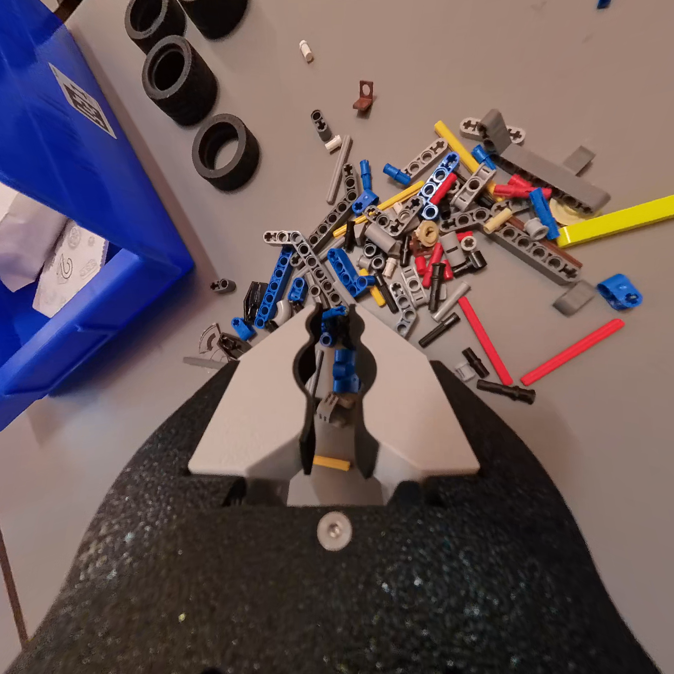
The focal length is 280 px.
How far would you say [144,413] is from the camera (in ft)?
0.681

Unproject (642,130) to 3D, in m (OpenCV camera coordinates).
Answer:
(0.138, -0.093, 0.127)

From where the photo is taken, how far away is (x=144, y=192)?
7.55 inches

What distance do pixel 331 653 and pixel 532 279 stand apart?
0.156 meters

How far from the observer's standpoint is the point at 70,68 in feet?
0.662

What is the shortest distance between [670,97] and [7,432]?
1.636ft

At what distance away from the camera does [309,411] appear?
0.078 m

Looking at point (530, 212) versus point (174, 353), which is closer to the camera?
point (530, 212)

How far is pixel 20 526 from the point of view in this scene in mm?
243

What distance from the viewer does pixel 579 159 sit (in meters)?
0.128

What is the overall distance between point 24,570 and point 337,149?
416mm

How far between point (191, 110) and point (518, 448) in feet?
0.862

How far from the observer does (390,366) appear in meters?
0.094

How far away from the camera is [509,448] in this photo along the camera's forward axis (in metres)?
0.069

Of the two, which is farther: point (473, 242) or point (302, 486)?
point (302, 486)

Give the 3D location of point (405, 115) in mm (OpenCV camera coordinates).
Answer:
(39, -125, 159)

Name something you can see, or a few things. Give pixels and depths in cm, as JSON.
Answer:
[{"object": "grey table", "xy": [474, 73], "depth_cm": 14.9}, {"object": "blue bin", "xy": [91, 182], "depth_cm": 14.2}]

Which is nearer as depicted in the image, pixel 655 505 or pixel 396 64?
pixel 655 505
